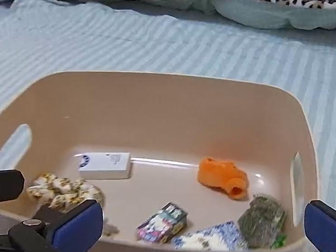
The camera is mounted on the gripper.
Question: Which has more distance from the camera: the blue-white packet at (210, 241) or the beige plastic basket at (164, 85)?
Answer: The beige plastic basket.

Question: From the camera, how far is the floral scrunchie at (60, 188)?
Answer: Approximately 34.6cm.

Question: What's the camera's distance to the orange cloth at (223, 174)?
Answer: Approximately 37.3cm.

